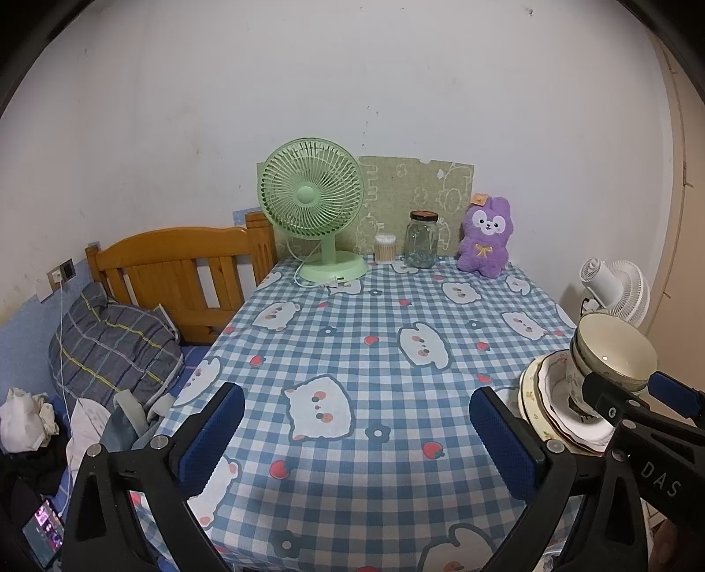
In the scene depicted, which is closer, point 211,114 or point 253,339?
point 253,339

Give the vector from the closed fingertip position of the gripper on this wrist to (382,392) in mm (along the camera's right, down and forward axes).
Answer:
(34, 74, 201)

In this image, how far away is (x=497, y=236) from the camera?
0.598 metres

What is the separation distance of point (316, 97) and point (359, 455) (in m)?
0.759

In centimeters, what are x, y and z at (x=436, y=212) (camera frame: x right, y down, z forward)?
(22.0, -26.0, 68.6)

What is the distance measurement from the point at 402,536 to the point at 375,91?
82.8 centimetres

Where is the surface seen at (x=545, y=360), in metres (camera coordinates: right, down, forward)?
(0.250, 0.069, 0.289)

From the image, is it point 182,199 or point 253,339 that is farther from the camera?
point 182,199

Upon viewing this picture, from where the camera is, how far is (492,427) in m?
0.086

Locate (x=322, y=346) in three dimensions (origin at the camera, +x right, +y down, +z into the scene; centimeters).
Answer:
(-5.2, 6.1, 41.6)

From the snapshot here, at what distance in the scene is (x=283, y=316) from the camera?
484 millimetres

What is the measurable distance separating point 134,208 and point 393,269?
3.033 ft

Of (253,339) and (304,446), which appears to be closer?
(304,446)

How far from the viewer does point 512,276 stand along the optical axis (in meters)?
0.635

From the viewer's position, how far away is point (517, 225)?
0.679 m

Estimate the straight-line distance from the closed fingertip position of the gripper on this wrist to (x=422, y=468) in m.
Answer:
0.182

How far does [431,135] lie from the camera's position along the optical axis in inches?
22.75

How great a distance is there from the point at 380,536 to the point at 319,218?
504 millimetres

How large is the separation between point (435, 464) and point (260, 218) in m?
0.693

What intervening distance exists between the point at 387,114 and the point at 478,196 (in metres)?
0.322

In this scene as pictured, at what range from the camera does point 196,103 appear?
1.705 ft

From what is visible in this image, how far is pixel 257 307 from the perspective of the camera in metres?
0.518

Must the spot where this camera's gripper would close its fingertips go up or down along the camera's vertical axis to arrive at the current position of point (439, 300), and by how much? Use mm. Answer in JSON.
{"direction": "up", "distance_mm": 50}

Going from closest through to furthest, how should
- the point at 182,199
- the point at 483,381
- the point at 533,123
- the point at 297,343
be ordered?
the point at 483,381 < the point at 297,343 < the point at 533,123 < the point at 182,199

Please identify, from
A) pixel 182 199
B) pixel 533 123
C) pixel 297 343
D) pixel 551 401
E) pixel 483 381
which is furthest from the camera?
pixel 182 199

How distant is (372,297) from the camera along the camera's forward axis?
0.547m

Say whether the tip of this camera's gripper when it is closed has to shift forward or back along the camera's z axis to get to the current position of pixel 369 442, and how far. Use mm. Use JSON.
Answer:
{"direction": "forward", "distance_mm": 138}
